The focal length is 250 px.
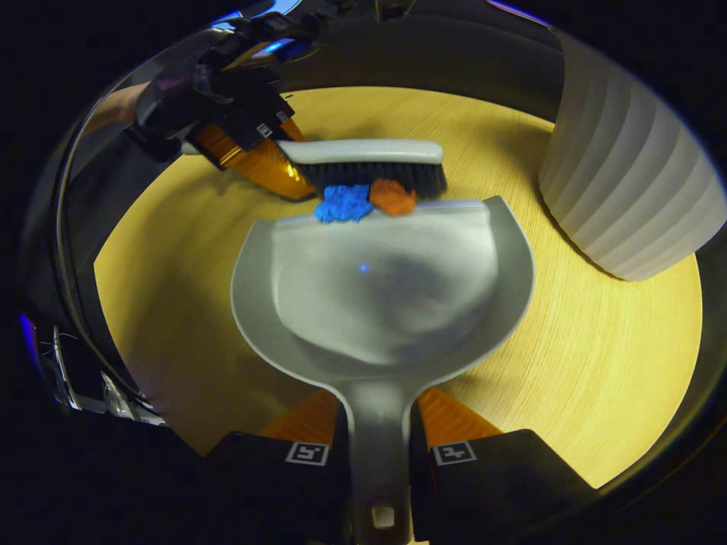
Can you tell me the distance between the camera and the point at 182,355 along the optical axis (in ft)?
0.569

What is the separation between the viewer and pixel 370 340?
0.147m

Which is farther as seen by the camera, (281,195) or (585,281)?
(281,195)

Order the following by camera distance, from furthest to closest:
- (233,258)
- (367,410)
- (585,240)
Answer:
(233,258) → (585,240) → (367,410)

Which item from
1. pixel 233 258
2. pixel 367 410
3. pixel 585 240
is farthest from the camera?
pixel 233 258

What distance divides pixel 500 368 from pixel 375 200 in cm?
15.6

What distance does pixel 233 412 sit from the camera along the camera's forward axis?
0.468 feet

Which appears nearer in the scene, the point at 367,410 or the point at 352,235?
the point at 367,410

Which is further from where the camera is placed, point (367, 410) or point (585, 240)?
point (585, 240)

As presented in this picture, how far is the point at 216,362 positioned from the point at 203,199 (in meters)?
0.257

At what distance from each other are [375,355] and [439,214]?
0.399 feet

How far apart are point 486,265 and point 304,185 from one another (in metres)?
0.164

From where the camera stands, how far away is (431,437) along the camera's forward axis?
0.070m

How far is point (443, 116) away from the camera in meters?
0.278

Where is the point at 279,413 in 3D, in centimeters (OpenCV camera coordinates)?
(-6.3, 11.4, 13.9)

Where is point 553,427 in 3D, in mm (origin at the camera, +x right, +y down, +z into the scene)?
(131, 124, 94)

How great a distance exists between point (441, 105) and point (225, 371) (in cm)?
49.9

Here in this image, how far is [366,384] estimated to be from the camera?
11.3 centimetres

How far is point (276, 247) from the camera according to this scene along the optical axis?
19.2 cm

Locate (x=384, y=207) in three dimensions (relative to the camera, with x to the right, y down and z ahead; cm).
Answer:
(1.4, -5.3, 16.7)

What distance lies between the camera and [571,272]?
14.4 cm

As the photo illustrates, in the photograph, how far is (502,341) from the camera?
0.100m

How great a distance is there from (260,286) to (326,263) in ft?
0.176
